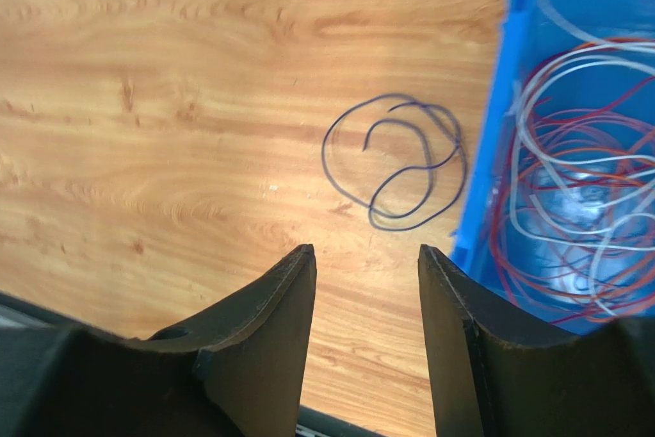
Aligning the TCP with the blue plastic bin at (649, 6) requires a shift to the right.
Ignoring sideways offset, the blue plastic bin at (649, 6) is ahead of the fingertips along the approach axis by 16 cm.
